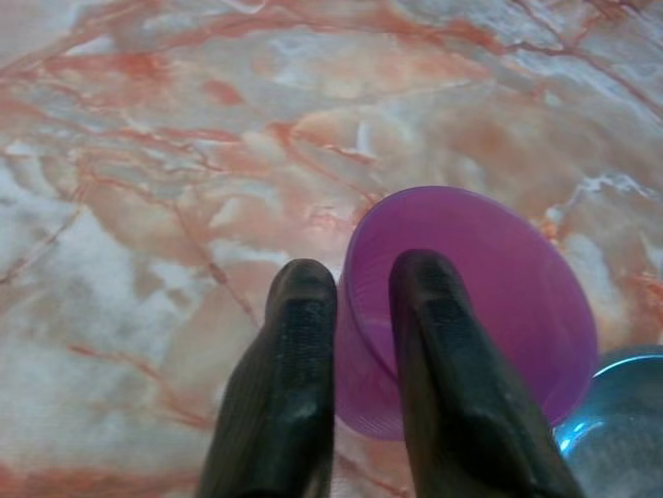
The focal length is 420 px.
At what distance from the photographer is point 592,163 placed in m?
0.317

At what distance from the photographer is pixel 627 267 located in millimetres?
261

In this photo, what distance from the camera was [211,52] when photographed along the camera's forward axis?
27.9cm

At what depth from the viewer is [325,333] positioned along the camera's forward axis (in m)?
0.071

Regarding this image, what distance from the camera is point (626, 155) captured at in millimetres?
337

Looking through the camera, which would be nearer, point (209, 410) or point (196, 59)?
point (209, 410)

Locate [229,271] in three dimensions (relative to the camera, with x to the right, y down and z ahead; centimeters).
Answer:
(-4.8, 1.1, 19.2)

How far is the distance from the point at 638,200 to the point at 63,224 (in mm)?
367

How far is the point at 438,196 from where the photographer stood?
0.130 meters

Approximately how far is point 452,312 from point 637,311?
0.766ft

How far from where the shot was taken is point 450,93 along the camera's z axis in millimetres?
322

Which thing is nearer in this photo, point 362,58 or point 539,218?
point 539,218

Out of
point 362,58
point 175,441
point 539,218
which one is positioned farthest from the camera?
point 362,58

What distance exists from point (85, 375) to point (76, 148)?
0.117 meters

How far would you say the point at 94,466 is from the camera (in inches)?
5.48

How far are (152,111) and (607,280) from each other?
0.939 ft

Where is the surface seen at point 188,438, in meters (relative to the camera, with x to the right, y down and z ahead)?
(-0.053, 0.070, 0.150)

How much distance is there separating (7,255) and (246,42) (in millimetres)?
207

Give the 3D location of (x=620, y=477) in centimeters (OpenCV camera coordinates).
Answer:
(12.4, 10.0, 17.8)

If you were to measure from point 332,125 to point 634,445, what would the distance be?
0.757ft

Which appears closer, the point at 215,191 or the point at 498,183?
the point at 215,191

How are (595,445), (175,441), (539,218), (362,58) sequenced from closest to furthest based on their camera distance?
(175,441) < (595,445) < (539,218) < (362,58)

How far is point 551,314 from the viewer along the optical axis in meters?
0.130
